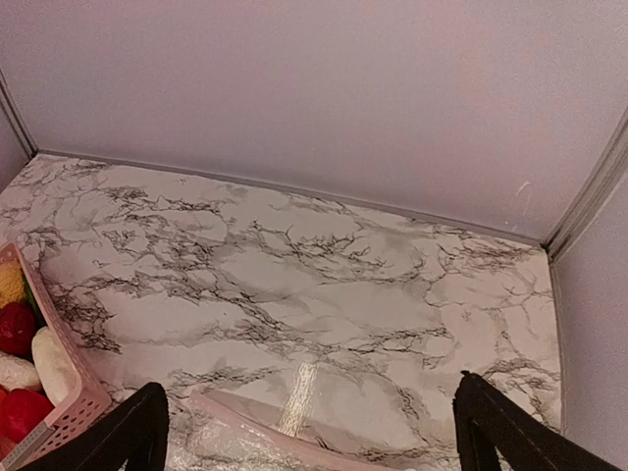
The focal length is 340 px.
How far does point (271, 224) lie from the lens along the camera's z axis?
0.491 metres

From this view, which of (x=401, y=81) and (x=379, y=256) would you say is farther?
(x=379, y=256)

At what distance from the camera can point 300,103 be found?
44.5 cm

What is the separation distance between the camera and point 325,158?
502 mm

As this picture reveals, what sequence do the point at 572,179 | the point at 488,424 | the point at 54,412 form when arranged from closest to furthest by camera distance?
the point at 488,424 < the point at 54,412 < the point at 572,179

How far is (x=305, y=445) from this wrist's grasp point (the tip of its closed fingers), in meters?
0.266

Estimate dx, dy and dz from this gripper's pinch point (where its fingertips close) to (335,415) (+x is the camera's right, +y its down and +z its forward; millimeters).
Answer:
(30, 141, 227)

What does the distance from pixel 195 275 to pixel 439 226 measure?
35.9cm

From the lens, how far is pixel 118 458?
5.9 centimetres

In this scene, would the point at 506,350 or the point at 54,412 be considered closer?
the point at 54,412

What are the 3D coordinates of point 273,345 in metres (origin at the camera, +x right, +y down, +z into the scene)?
(-0.037, 0.130, 0.374)

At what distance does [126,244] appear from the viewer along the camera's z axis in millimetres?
467

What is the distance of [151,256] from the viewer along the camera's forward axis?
0.453 metres

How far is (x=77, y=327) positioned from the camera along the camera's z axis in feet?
1.232

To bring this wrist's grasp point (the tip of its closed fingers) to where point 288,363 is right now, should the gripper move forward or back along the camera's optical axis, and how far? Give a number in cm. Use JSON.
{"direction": "forward", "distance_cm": 26.6}

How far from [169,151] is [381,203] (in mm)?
389

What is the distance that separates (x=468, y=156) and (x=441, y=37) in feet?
0.558

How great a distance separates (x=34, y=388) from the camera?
284 mm

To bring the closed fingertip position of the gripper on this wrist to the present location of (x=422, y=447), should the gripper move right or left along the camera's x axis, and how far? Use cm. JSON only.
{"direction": "right", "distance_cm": 12.1}

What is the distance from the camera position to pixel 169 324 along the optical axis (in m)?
0.387

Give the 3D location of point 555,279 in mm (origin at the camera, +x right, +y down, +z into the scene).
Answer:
(391, 73, 427)

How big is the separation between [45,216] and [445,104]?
27.31 inches

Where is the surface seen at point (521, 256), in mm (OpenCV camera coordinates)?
(332, 37, 448)

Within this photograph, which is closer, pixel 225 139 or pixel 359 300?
pixel 359 300

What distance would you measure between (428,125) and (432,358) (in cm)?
29.3

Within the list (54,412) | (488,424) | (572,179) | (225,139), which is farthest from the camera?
(225,139)

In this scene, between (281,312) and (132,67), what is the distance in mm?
448
